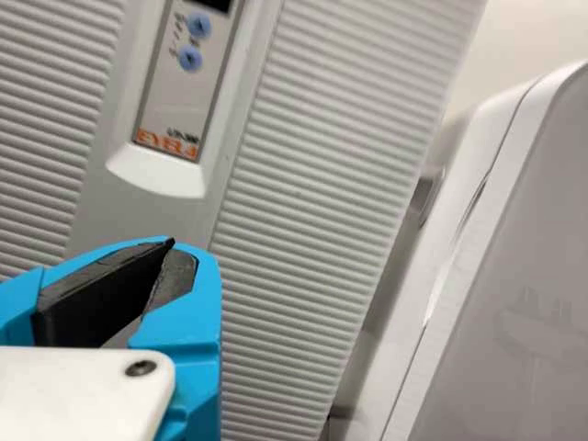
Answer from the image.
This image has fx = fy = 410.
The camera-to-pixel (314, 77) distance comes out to 24.3 centimeters.
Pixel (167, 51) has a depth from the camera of 22.9 centimeters.
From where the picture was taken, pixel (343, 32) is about 23.9 centimeters away.
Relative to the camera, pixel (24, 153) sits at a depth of 23.9 centimeters.
